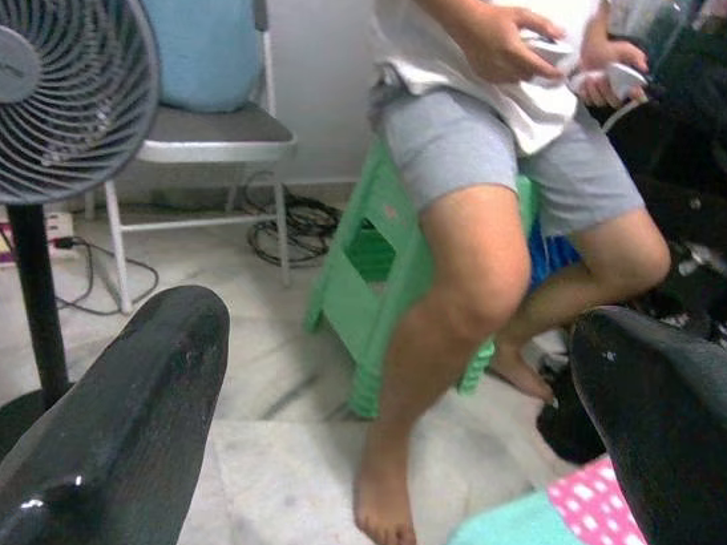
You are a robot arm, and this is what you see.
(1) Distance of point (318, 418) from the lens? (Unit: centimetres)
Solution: 106.8cm
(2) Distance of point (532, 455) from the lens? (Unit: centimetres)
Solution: 113.9cm
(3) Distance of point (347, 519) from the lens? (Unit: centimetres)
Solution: 91.5cm
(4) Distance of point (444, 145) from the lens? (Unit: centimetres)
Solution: 75.7cm
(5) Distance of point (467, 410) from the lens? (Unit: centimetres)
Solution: 119.6cm
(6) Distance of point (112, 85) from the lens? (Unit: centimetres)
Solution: 50.5cm
